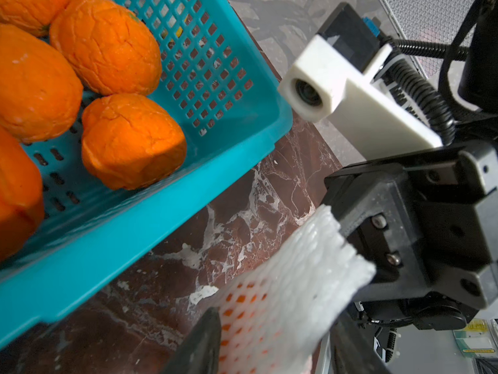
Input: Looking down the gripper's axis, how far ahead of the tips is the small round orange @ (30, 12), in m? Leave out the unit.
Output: 0.116
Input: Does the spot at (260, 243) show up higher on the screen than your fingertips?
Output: Yes.
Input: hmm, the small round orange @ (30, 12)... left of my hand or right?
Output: left
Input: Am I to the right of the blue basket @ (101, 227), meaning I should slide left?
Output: Yes.
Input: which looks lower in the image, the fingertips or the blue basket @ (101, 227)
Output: The fingertips.
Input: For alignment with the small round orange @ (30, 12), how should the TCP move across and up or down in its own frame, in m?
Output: left: 0.159; up: 0.121
